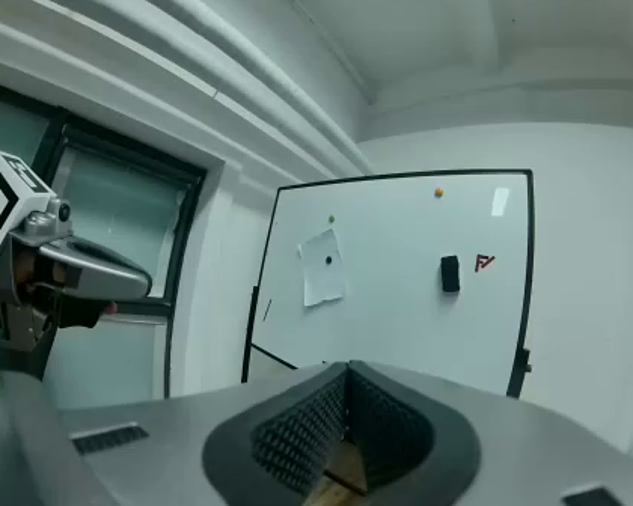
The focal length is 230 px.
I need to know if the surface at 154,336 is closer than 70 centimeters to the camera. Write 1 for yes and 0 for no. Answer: 0
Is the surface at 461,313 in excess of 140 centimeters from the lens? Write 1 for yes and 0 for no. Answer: 0
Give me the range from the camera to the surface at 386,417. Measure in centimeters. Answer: Approximately 7.7 centimeters.
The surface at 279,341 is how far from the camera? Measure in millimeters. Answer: Approximately 1078 millimeters.
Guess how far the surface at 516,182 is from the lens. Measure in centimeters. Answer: The camera is 55.8 centimeters from the surface at 516,182.
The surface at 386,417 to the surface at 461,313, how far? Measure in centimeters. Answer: That's roughly 69.8 centimeters.
